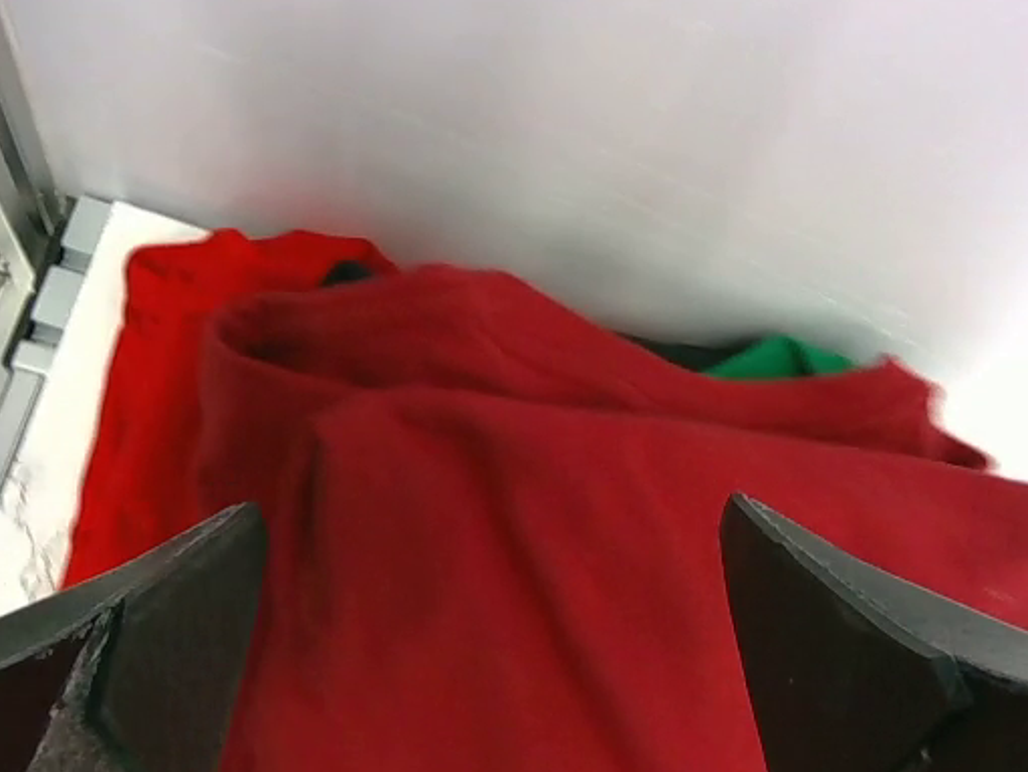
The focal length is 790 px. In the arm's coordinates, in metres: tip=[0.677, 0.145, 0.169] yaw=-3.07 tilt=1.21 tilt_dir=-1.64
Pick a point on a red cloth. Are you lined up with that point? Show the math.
Red cloth: at (494, 702)
Going straight down, the gripper lands at: (425, 559)
Error right in the picture ≈ 0.018 m
Error up in the picture ≈ -0.033 m
Picture right, in the arm's axes = (cos(yaw), sin(yaw)) = (cos(-3.07), sin(-3.07)) = (-0.997, -0.072)
Picture up, in the arm's axes = (-sin(yaw), cos(yaw)) = (0.072, -0.997)
Move = error right × picture right + error up × picture up = 0.018 × (-0.997, -0.072) + (-0.033) × (0.072, -0.997) = (-0.020, 0.032) m
Goal = tip + move = (0.677, 0.145) + (-0.020, 0.032) = (0.657, 0.177) m
Distance to move = √((-0.020)² + 0.032²) = 0.038 m
Lined up (within 0.02 m)? 0.038 ≥ 0.02, so no
